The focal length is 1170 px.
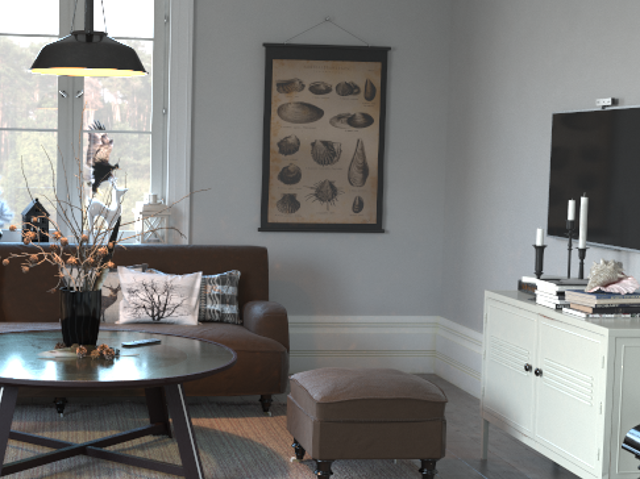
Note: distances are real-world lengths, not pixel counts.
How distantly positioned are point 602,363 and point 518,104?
7.77 ft

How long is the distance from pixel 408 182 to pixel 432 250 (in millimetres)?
455

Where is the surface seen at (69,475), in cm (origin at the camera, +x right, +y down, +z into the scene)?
(-102, 97, 470)

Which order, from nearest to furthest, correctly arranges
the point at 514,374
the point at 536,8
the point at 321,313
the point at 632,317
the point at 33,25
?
the point at 632,317, the point at 514,374, the point at 536,8, the point at 33,25, the point at 321,313

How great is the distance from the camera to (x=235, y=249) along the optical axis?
6.52m

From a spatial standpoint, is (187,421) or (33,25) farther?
(33,25)

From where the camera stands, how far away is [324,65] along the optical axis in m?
7.10

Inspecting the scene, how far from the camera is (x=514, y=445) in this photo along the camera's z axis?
18.4 feet

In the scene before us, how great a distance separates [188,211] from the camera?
6.98m

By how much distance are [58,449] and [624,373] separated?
91.6 inches

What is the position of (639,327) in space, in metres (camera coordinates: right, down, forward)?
(1.12, 0.31, 4.29)

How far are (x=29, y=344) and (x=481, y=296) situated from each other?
280 cm

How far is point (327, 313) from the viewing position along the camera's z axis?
23.8ft

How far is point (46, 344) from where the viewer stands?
5.03 m

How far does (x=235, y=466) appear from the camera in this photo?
195 inches

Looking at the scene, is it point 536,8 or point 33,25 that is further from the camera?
point 33,25

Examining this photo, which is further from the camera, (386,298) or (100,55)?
(386,298)

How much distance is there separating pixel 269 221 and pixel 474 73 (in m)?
1.49

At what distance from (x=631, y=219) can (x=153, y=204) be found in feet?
9.39

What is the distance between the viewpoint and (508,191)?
21.0 feet

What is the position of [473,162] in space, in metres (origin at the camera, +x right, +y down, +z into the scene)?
(0.88, -0.45, 6.91)

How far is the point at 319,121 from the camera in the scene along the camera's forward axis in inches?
280

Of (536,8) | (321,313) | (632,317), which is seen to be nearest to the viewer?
(632,317)
